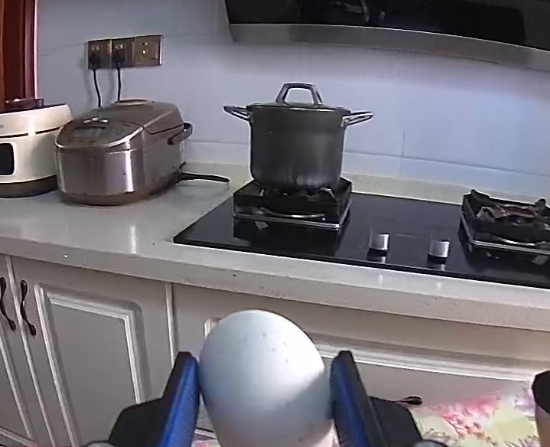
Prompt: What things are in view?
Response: An egg in a gripper, a lidded pot on a gas stove, rice cookers, wall sockets, a counter, cabinets and something with a floral pattern are in view.

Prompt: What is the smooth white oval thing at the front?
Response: an egg

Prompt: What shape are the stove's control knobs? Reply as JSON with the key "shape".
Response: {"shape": "cylindrical"}

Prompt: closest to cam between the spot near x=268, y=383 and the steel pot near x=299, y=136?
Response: the spot near x=268, y=383

